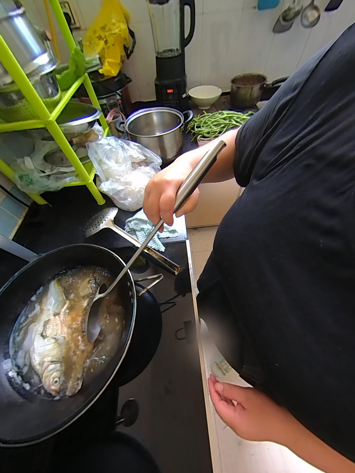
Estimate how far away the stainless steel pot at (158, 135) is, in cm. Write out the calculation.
Endpoints: (124, 127), (184, 127)
Real span ≈ 28.4 cm
Span in the image = 184 - 124 = 60 px
Focal length ≈ 160 px
Distance from the camera = focal length × real span / span in the image = 160 × 28.4 / 60 = 75.7 cm
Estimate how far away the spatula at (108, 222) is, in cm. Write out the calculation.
Endpoints: (84, 227), (180, 268)
Real span ≈ 33.4 cm
Span in the image = √((180 - 84)² + (268 - 227)²) = 104 px
Distance from the camera = focal length × real span / span in the image = 160 × 33.4 / 104 = 51.4 cm
